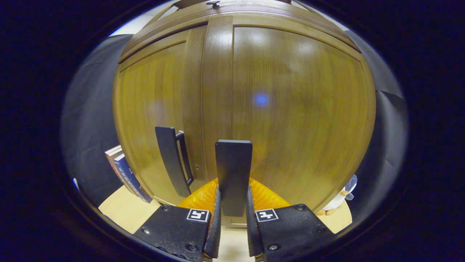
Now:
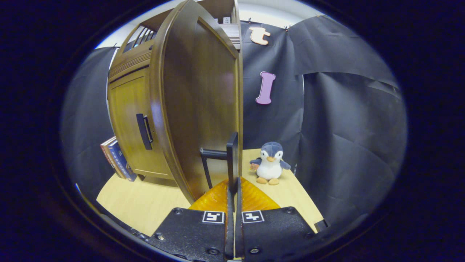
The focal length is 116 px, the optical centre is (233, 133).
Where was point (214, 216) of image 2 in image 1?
on the gripper
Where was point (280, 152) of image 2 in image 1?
moved
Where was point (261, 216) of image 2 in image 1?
on the gripper
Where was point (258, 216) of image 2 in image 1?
on the gripper
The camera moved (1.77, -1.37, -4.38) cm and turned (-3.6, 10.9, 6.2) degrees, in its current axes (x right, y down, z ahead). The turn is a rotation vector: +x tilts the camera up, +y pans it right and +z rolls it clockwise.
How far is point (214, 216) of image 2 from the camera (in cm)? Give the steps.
In image 1: it moves with the camera, so can't triangulate
Estimated depth ≈ 5.8 cm
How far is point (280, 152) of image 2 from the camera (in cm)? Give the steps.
In image 1: it moved, so can't triangulate
Estimated depth ≈ 23.9 cm
